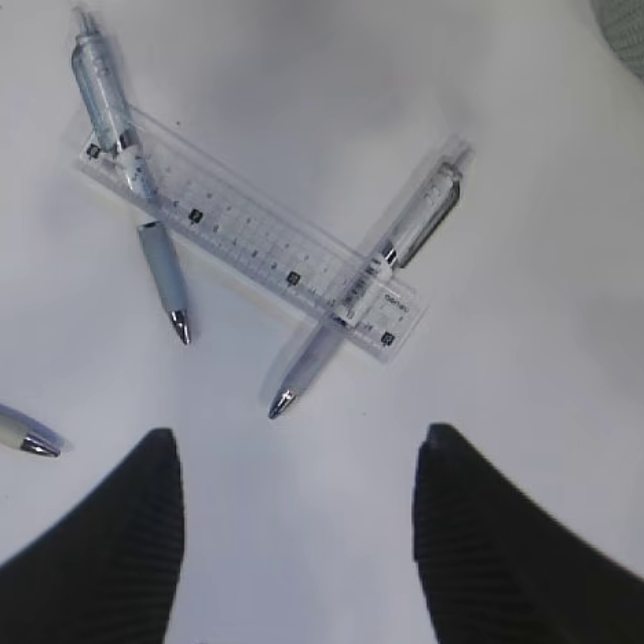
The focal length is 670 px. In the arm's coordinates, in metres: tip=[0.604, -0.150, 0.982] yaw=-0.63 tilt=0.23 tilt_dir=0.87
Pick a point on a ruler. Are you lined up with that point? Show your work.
Ruler: pixel (253, 235)
Going straight down, the gripper lands at: (281, 282)
Gap right in the picture ≈ -0.012 m
Gap up in the picture ≈ 0.020 m
Picture right, in the arm's axes = (cos(yaw), sin(yaw)) = (cos(-0.63), sin(-0.63)) = (0.808, -0.589)
Picture up, in the arm's axes = (-sin(yaw), cos(yaw)) = (0.589, 0.808)
Move = gap right × picture right + gap up × picture up = -0.012 × (0.808, -0.589) + 0.020 × (0.589, 0.808) = (0.002, 0.023) m
New position = tip + move = (0.604, -0.150) + (0.002, 0.023) = (0.606, -0.127) m
Distance to move = √(0.002² + 0.023²) = 0.023 m
Lined up (within 0.02 m)? 0.023 ≥ 0.02, so no
